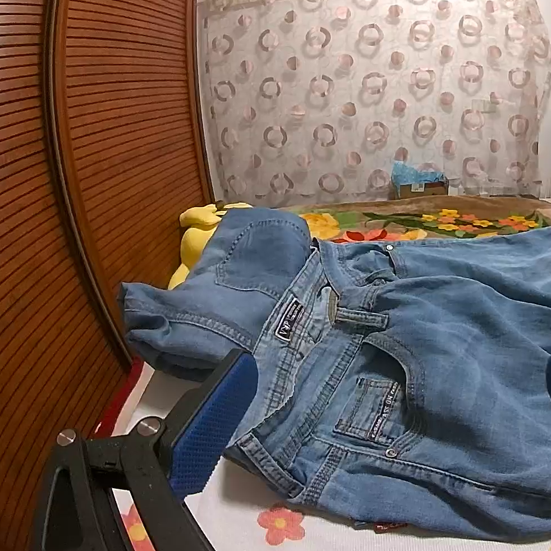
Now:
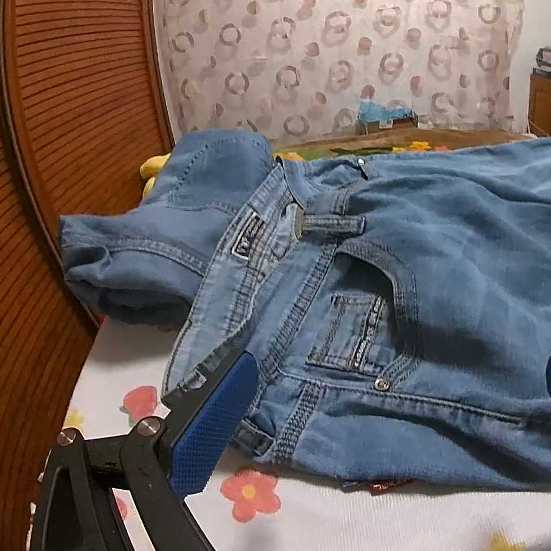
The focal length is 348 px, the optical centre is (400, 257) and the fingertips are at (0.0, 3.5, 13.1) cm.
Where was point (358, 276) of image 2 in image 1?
[380, 363]
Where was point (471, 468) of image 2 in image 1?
[452, 520]
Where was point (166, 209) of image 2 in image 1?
[217, 287]
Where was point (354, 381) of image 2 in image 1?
[370, 448]
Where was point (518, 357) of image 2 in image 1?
[496, 441]
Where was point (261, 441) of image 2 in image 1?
[294, 487]
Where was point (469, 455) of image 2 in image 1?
[452, 510]
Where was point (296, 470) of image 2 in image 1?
[320, 510]
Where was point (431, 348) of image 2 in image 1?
[432, 427]
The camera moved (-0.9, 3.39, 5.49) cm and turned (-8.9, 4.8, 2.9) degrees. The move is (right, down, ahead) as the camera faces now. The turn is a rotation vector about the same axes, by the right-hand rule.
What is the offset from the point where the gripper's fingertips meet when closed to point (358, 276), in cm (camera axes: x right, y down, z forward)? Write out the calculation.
Same point in image 1: (380, 363)
Lens distortion: too large to triangulate
Depth by eye ≈ 25.3 cm
Right of the camera = (x - centre x) * depth / focal length = (358 - 400) * 25.3 / 348 = -3.1 cm
Down from the camera = (y - centre y) * depth / focal length = (276 - 257) * 25.3 / 348 = 1.4 cm
Offset = (right, down, depth) - fingertips = (-3.1, 1.4, 25.3) - (0.0, 3.5, 13.1) = (-3.1, -2.1, 12.2) cm
Between the fingers? no
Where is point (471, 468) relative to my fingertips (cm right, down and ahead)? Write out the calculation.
Same point in image 1: (452, 520)
Lens distortion: too large to triangulate
Depth by eye ≈ 14.6 cm
Right of the camera ≈ 3.5 cm
Down from the camera ≈ 10.4 cm
Offset = (right, down, depth) - fingertips = (3.5, 10.4, 14.6) - (0.0, 3.5, 13.1) = (3.5, 6.9, 1.5) cm
Between the fingers? no
